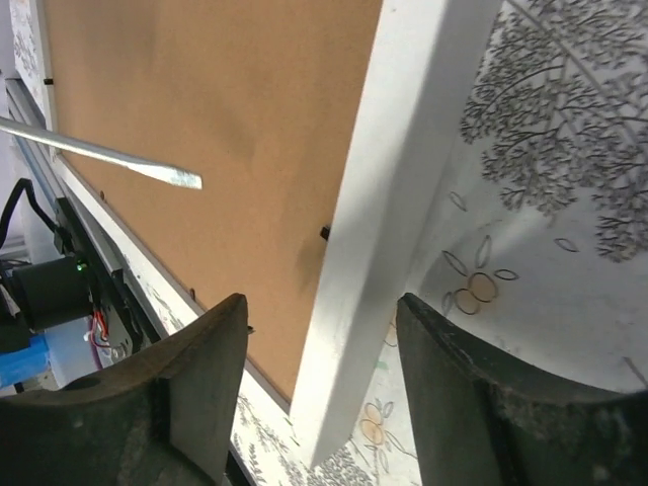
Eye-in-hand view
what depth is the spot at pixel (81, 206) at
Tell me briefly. Estimated at 43.5 centimeters.
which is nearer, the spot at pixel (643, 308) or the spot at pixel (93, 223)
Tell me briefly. The spot at pixel (643, 308) is nearer.
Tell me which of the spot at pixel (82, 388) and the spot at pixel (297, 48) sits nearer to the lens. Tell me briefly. The spot at pixel (82, 388), it seems.
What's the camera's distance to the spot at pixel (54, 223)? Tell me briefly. The spot at pixel (54, 223) sits about 48.0 centimeters away.
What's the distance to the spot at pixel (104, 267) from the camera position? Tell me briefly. Around 42.0 centimeters.
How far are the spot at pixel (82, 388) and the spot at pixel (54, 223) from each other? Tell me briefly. 48.7 centimeters or so.
